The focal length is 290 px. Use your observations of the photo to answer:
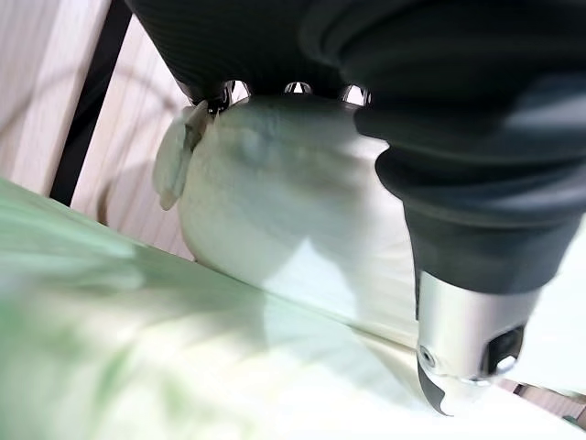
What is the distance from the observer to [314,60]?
2.89 inches

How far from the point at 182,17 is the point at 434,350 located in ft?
0.343

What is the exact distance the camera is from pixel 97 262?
68mm

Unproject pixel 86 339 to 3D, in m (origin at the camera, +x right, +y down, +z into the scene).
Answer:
(-0.061, 0.029, 0.083)

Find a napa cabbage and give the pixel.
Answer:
(302, 210)

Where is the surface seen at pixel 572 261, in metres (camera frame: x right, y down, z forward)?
(0.090, 0.008, 0.096)

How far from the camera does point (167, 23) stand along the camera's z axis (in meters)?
0.069

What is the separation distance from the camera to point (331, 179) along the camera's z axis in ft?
0.267

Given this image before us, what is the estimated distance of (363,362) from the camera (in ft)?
0.385

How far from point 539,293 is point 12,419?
4.87 inches

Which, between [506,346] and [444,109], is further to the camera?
[506,346]

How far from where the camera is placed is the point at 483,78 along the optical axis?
0.138 feet

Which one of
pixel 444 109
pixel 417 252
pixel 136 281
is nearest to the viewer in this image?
pixel 444 109

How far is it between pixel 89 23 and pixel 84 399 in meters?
0.155

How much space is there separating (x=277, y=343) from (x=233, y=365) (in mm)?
21

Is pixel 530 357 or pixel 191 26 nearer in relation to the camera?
pixel 191 26

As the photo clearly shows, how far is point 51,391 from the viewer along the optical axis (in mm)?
57

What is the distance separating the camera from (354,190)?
0.081 meters
